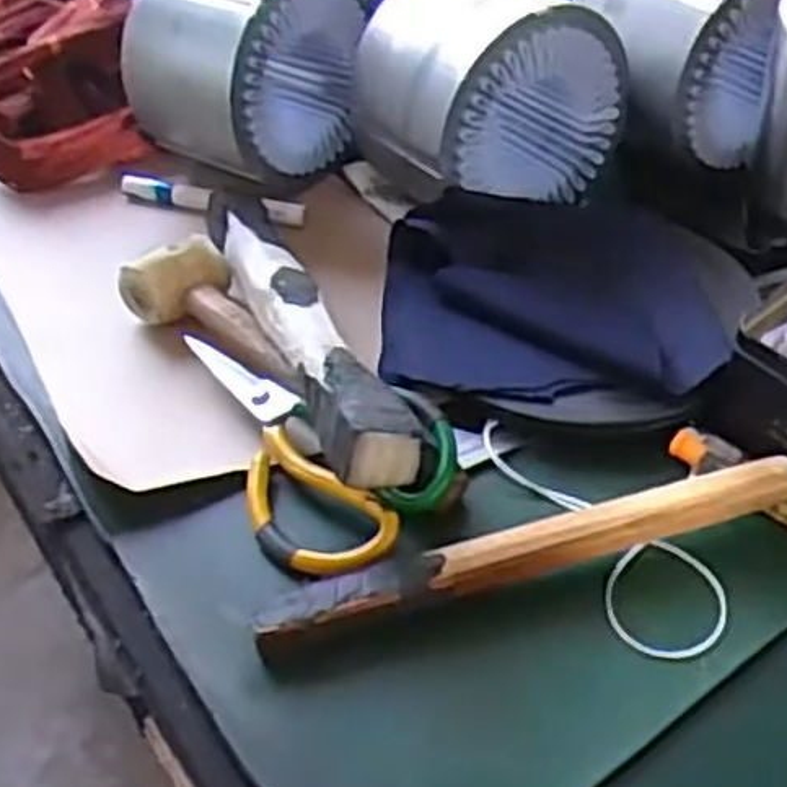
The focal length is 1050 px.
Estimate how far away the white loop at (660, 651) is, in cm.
46.8
